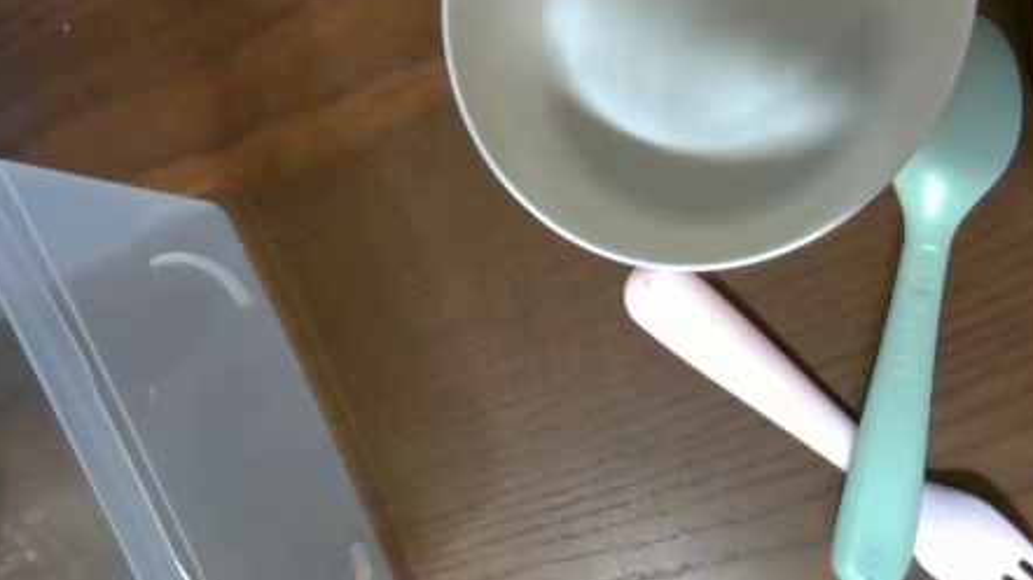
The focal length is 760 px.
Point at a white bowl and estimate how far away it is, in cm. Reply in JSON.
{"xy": [697, 113], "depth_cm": 21.6}
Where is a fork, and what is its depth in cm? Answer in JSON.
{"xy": [978, 555], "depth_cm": 21.5}
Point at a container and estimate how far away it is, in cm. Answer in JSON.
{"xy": [141, 522], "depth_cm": 15.8}
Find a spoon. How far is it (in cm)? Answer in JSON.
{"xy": [947, 178], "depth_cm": 20.0}
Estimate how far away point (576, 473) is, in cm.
24.2
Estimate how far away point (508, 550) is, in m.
0.251
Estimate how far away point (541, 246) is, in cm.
23.2
